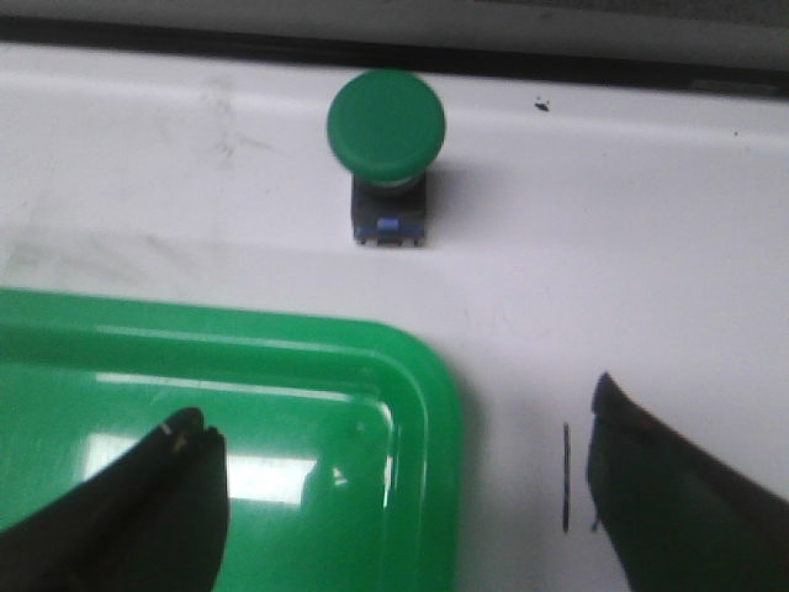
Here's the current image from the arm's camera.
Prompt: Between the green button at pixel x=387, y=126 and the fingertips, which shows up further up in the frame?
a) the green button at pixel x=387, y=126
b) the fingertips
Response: a

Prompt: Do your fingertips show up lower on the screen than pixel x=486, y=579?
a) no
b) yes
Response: a

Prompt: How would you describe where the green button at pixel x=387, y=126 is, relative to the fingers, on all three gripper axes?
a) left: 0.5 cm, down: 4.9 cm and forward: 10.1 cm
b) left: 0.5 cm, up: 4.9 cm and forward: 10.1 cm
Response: b

